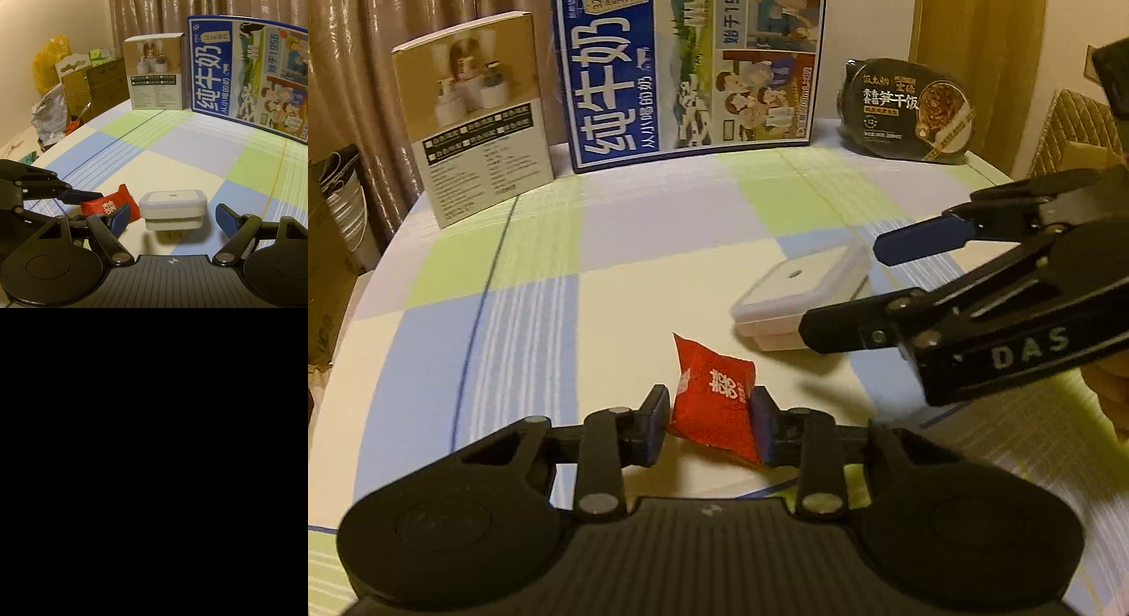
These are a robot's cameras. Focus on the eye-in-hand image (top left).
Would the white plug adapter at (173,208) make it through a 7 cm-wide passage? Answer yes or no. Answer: yes
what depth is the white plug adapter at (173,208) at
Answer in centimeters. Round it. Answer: 15 cm
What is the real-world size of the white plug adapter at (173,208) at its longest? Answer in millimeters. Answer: 60 mm
